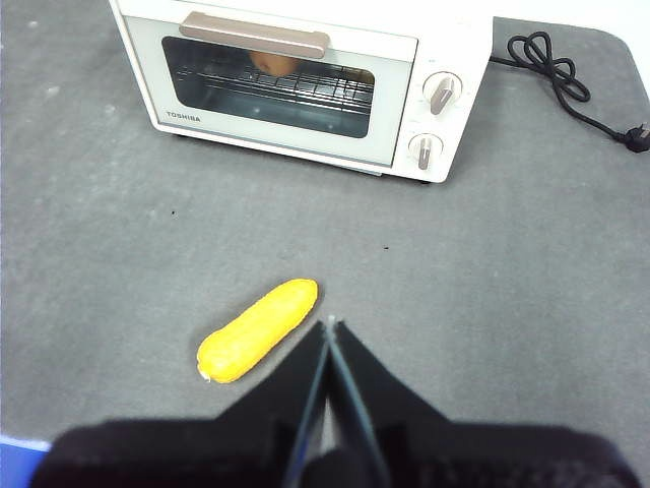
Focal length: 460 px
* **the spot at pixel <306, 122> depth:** 517 mm
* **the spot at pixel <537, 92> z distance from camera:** 693 mm
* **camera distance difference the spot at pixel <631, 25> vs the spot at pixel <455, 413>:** 365 mm
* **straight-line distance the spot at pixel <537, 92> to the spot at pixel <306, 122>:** 392 mm
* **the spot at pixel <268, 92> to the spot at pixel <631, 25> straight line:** 679 mm
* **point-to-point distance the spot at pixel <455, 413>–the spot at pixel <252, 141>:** 370 mm
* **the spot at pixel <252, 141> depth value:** 550 mm
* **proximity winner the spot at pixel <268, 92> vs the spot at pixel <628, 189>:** the spot at pixel <268, 92>
